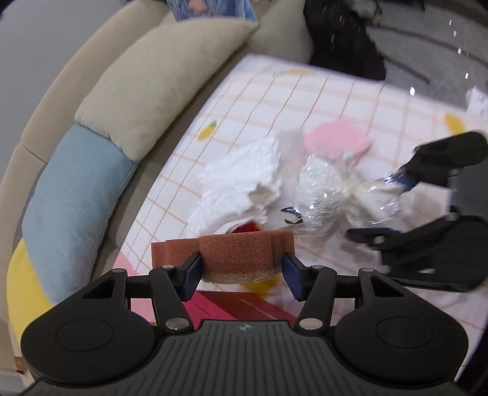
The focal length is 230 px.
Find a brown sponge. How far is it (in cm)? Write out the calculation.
Position in the image: (235, 252)
Endpoints: (221, 234), (225, 284)
Size in pixels = √((225 − 221)² + (284 − 234)²) = 50 px
Real size ≈ 3.3 cm
Depth = focal length × real size / size in pixels = 230 × 3.3 / 50 = 15.2 cm
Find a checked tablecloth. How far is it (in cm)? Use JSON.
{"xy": [305, 100], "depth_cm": 33.7}
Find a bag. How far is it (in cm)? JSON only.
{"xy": [323, 195], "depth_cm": 20.3}
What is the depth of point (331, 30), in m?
0.519
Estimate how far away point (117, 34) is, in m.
0.725
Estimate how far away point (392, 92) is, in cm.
27.7
